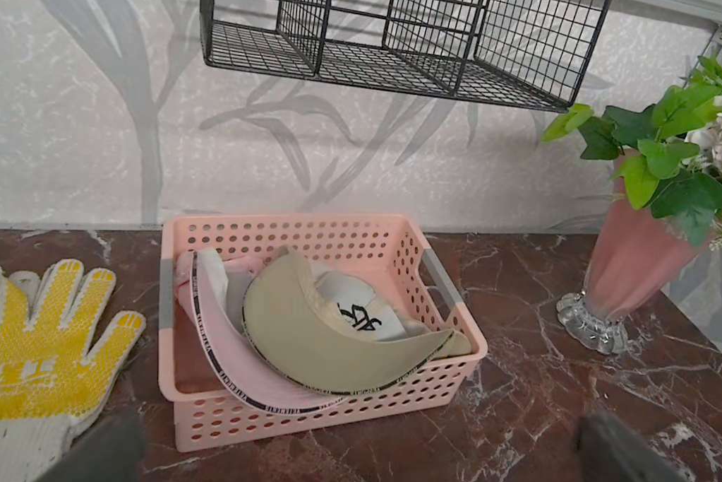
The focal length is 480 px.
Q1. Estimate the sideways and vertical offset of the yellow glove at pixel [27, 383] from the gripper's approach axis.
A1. 10.9 in to the left, 9.5 in down

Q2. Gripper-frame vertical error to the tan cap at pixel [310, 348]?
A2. 8.3 in down

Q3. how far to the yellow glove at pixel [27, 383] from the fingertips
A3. 16.8 in

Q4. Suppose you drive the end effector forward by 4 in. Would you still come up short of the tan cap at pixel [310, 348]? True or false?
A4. True

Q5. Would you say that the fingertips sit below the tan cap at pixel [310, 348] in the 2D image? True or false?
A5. True

